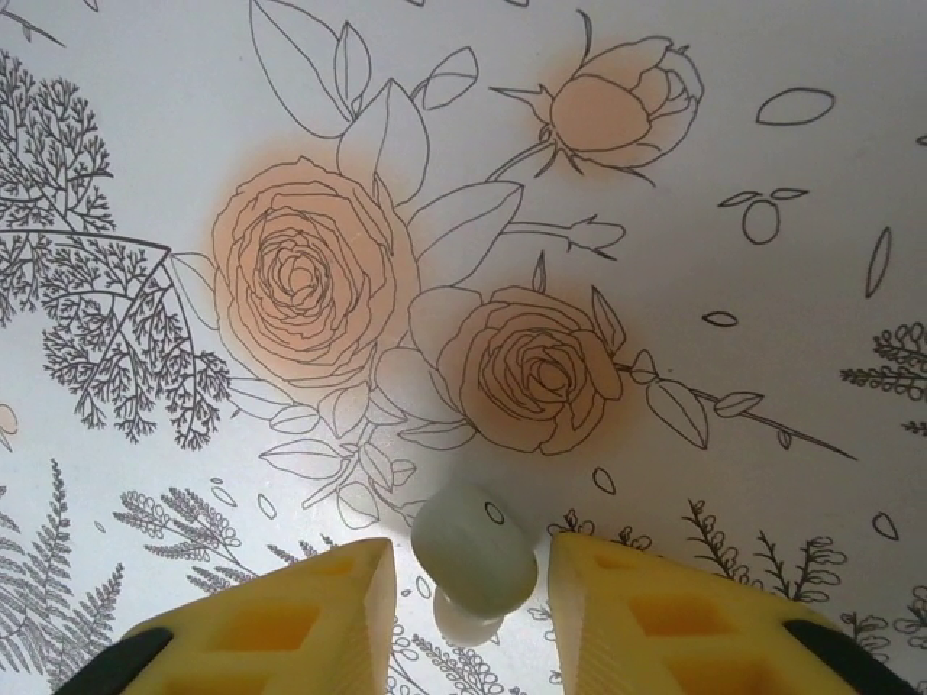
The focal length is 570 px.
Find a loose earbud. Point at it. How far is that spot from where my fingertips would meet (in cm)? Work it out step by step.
Where the fingertips would meet: at (474, 562), depth ~ 9.3 cm
Loose earbud: at (474, 555), depth ~ 8.7 cm
Ahead = object depth - fingertip depth = 8.7 - 9.3 = -0.6 cm
Right of the fingertips ~ 0.0 cm
Down from the fingertips ~ -0.4 cm
Distance = sqrt(ahead**2 + right**2 + down**2) = sqrt((-0.6)**2 + 0.0**2 + (-0.4)**2) = 0.7 cm
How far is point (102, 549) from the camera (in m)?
0.131
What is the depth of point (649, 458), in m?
0.085
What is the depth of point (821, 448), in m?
0.077
